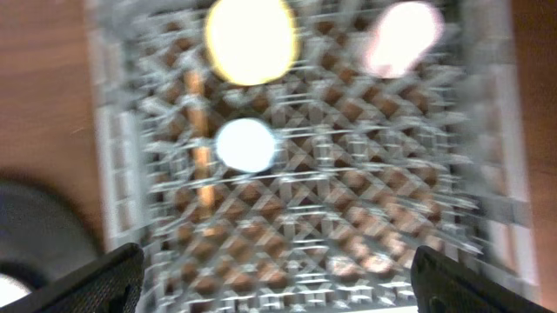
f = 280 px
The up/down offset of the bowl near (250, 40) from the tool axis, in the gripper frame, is 5.6 cm up.
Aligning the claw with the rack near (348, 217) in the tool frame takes 10.6 cm to the right and 18.8 cm down.
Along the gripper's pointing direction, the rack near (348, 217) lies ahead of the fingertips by 27.4 cm.
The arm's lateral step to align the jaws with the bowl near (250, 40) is 3.4 cm to the left.
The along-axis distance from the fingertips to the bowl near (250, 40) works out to 30.4 cm.
